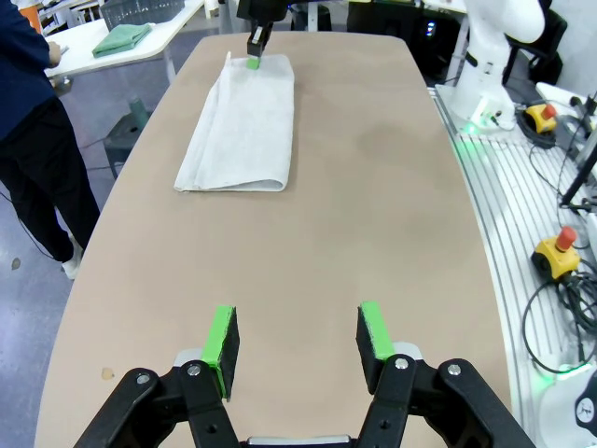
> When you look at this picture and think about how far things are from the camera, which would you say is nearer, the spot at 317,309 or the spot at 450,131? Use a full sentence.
Comparing how far the spot at 317,309 and the spot at 450,131 are from the camera, the nearer is the spot at 317,309.
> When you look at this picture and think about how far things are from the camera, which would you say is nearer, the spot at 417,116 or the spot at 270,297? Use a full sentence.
Comparing how far the spot at 417,116 and the spot at 270,297 are from the camera, the nearer is the spot at 270,297.
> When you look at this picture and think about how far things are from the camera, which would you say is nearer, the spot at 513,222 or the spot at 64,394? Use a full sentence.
Comparing how far the spot at 513,222 and the spot at 64,394 are from the camera, the nearer is the spot at 64,394.
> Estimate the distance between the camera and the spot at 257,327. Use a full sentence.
The z-distance from the camera to the spot at 257,327 is 0.388 metres.
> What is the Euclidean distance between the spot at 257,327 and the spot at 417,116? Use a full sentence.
Taking depth into account, the spot at 257,327 and the spot at 417,116 are 0.503 metres apart.
